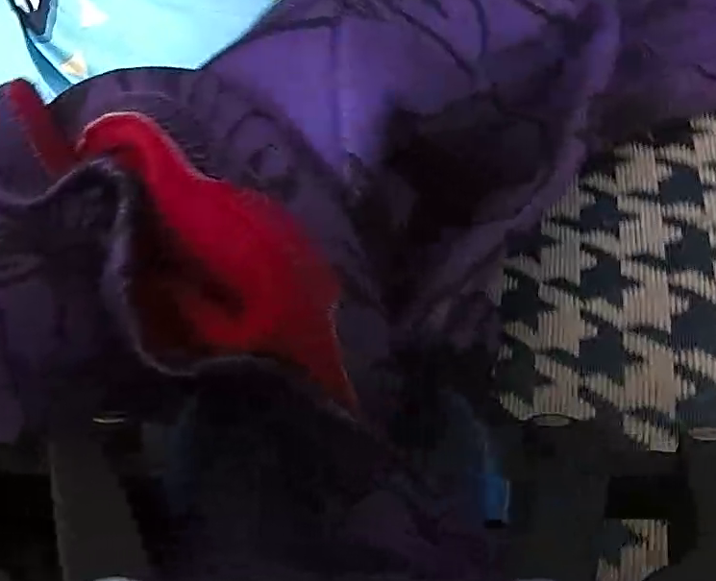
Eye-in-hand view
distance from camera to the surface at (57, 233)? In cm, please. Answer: It's about 13.2 centimetres away.
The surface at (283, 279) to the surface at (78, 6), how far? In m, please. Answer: 0.326 metres
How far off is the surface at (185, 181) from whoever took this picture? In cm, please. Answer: 12.6 centimetres.
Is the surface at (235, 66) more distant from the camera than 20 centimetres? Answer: No
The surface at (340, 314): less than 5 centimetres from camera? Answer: No
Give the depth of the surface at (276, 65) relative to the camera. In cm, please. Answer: I'd estimate 13.8 centimetres.
